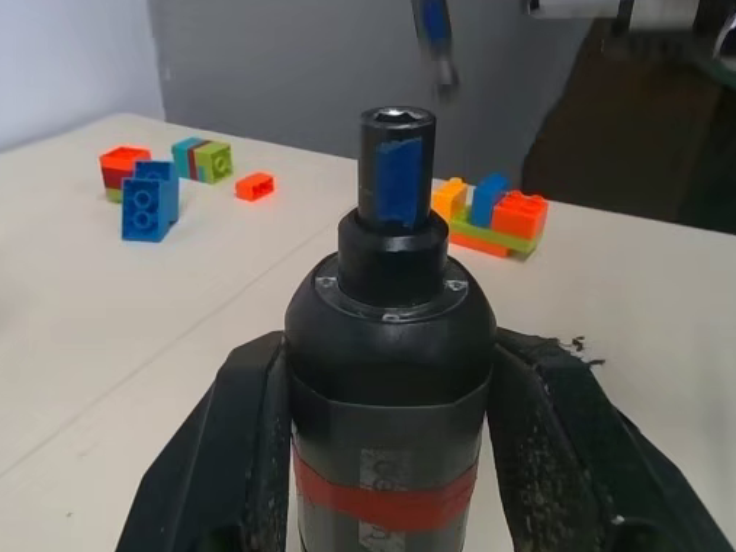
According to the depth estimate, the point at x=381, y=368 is 8 cm from the camera.
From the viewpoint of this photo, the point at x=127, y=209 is 43 cm away.
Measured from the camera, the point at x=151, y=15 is 77 cm away.
